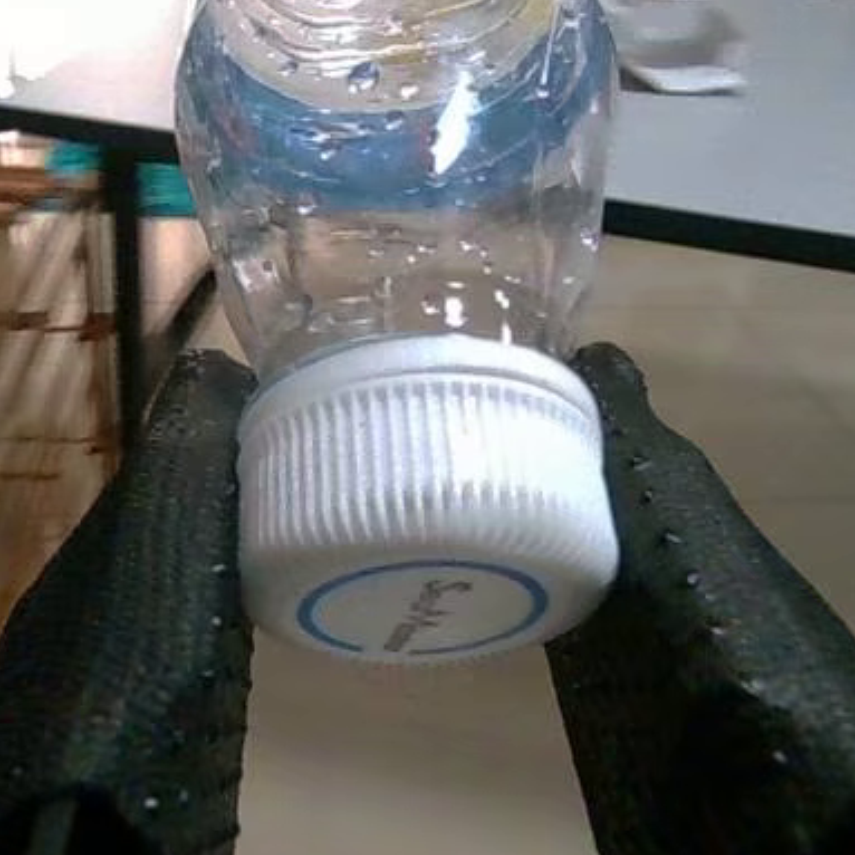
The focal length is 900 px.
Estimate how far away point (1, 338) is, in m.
0.71
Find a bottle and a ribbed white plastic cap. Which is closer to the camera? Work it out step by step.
Bottle: pixel (362, 231), depth ≈ 8.6 cm
Ribbed white plastic cap: pixel (427, 521), depth ≈ 6.1 cm
Comparison: 6.1 < 8.6
Answer: ribbed white plastic cap
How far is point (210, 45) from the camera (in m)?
0.10
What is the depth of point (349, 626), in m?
0.07
